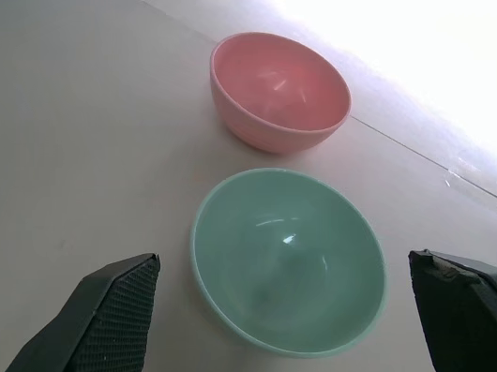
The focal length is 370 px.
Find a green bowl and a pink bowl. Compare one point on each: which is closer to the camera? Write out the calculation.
Green bowl: at (286, 261), depth: about 26.2 cm
Pink bowl: at (279, 90), depth: about 36.5 cm
Comparison: 26.2 < 36.5
Closer: green bowl
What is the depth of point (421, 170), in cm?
41.6
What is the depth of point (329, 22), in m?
0.522
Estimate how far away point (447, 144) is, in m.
0.465
